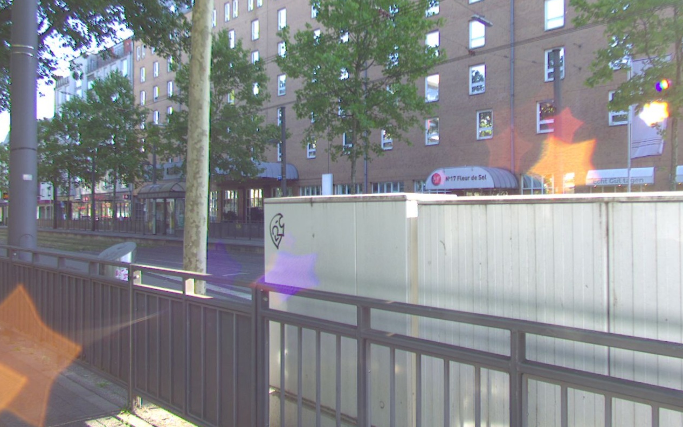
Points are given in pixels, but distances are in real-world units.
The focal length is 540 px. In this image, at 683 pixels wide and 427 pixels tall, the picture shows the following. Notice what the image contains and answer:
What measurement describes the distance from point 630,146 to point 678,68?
14.4 meters

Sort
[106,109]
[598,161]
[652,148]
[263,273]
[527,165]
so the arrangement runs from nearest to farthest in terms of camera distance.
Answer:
[263,273], [652,148], [598,161], [527,165], [106,109]

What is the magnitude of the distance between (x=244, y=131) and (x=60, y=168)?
2456 centimetres

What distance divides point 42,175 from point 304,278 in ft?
129

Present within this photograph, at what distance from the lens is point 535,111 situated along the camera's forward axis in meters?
29.6

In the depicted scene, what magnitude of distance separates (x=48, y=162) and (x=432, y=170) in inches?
1299

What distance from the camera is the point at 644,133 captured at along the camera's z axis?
21.5 metres

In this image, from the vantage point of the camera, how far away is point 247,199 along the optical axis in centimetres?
4992

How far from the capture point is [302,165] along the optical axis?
4376 cm

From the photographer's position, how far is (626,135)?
26194 millimetres

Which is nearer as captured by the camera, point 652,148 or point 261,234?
point 261,234

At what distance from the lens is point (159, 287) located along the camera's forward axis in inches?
406

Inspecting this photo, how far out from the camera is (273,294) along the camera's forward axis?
11119 mm

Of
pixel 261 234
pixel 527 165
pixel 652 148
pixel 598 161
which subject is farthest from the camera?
pixel 527 165

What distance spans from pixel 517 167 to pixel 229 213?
2978cm

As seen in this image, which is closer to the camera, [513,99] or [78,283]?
[78,283]

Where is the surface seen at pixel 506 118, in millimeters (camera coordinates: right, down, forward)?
(9579, -5341, 30830)

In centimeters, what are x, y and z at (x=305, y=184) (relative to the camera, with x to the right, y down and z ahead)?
(-285, -231, 4349)

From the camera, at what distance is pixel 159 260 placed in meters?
20.0

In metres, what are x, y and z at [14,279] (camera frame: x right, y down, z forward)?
(-3.25, 0.64, 5.49)

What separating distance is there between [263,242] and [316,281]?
1008 cm

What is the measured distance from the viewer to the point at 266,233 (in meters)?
3.10

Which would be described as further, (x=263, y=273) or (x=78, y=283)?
(x=263, y=273)
